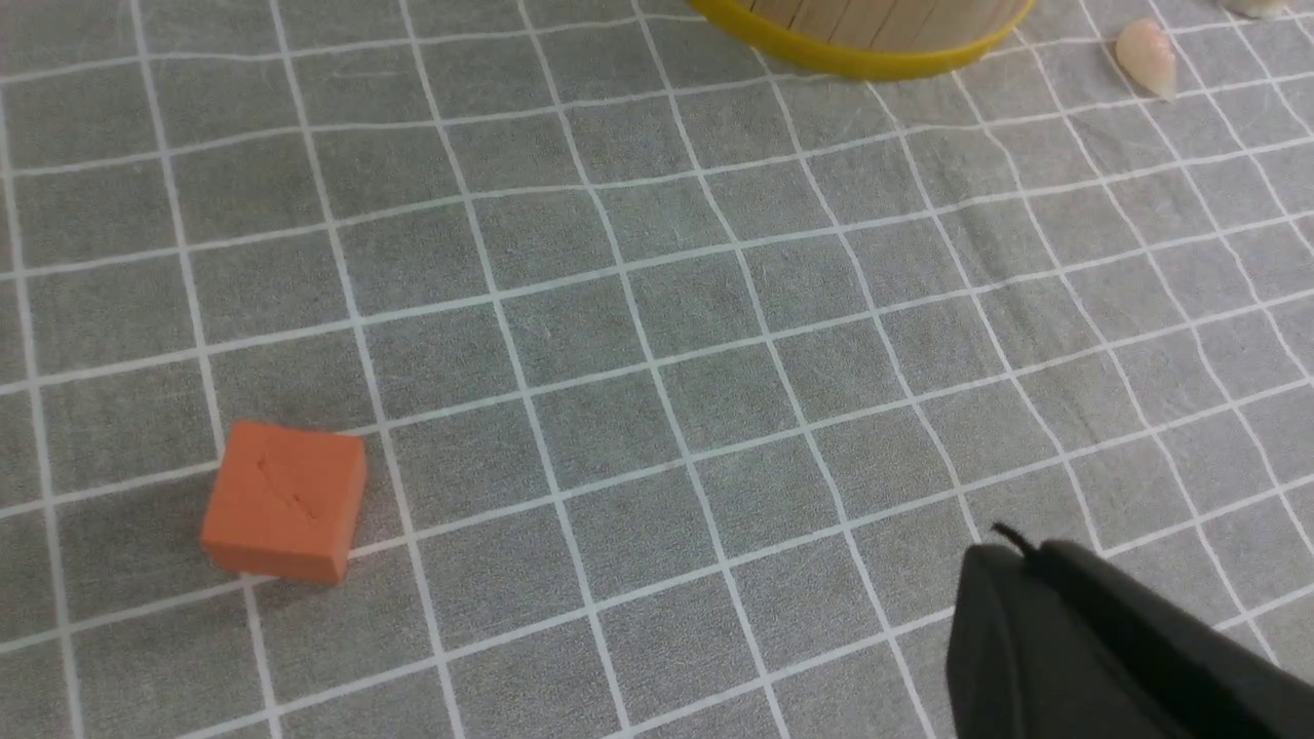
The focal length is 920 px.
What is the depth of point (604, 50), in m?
0.403
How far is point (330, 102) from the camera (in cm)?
35.7
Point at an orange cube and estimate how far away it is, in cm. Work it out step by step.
Location: (284, 500)
Opposite edges: (273, 576), (295, 428)
Apparent size = sqrt((295 - 273)^2 + (576 - 428)^2) = 150 px
True size ≈ 4.4 cm
Depth = focal length * true size / apparent size = 920 * 4.4 / 150 = 27.0 cm
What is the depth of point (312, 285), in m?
0.324
